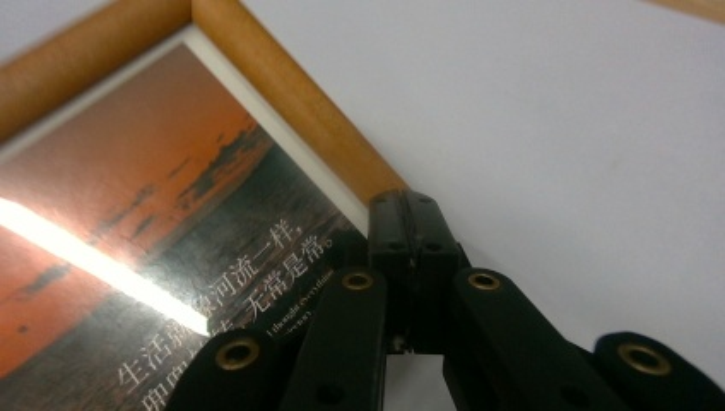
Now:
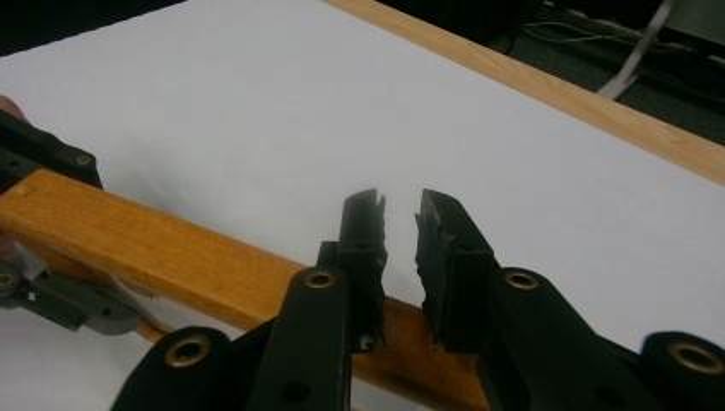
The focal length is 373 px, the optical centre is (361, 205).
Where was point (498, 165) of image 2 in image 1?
[527, 91]
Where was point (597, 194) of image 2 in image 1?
[698, 121]
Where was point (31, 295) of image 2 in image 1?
moved
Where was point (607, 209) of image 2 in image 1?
[722, 146]
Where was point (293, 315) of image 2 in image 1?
on the gripper
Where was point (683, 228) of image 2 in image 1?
out of view
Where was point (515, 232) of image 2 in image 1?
[576, 208]
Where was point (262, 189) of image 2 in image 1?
hidden
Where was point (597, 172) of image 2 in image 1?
[689, 82]
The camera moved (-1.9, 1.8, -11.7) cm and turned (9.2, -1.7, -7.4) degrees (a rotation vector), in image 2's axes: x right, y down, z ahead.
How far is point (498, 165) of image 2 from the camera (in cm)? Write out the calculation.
Match in image 1: (527, 91)
Lens distortion: small
Without the rotation = (527, 91) rotated by (-9.2, 1.7, 7.4) degrees = (544, 175)
Disparity in x = 544 - 498 = 46 px
Pixels from centre = 544 - 361 = 183 px
Depth = (focal length · move right - pixels from centre · move ahead) / disparity = (373 · (-1.9) - 183 · (-11.7)) / 46 = (-708.7 - (-2141.1)) / 46 = 1432.4 / 46 = 31.1 cm
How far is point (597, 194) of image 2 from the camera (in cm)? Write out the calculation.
Match in image 1: (698, 121)
Lens distortion: small
Without the rotation = (698, 121) rotated by (-9.2, 1.7, 7.4) degrees = (718, 226)
Disparity in x = 718 - 597 = 121 px
Pixels from centre = 718 - 361 = 357 px
Depth = (focal length · move right - pixels from centre · move ahead) / disparity = (373 · (-1.9) - 357 · (-11.7)) / 121 = (-708.7 - (-4176.9)) / 121 = 3468.2 / 121 = 28.7 cm
